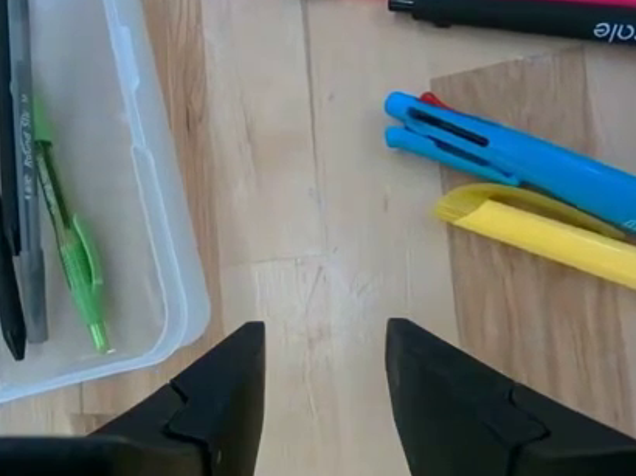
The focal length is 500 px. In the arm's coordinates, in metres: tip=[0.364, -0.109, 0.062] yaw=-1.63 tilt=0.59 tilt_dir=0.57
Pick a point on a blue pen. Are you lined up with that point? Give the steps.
Blue pen: pixel (566, 186)
Where the gripper would land: (388, 334)
Gap right in the picture ≈ 0.056 m
Gap up in the picture ≈ 0.042 m
Picture right, in the arm's axes = (cos(yaw), sin(yaw)) = (cos(-1.63), sin(-1.63)) = (-0.059, -0.998)
Picture up, in the arm's axes = (-sin(yaw), cos(yaw)) = (0.998, -0.059)
Move = gap right × picture right + gap up × picture up = 0.056 × (-0.059, -0.998) + 0.042 × (0.998, -0.059) = (0.039, -0.058) m
New position = tip + move = (0.364, -0.109) + (0.039, -0.058) = (0.403, -0.167) m
Length of the move = √(0.039² + (-0.058)²) = 0.070 m
Lined up (within 0.02 m)? 0.070 ≥ 0.02, so no
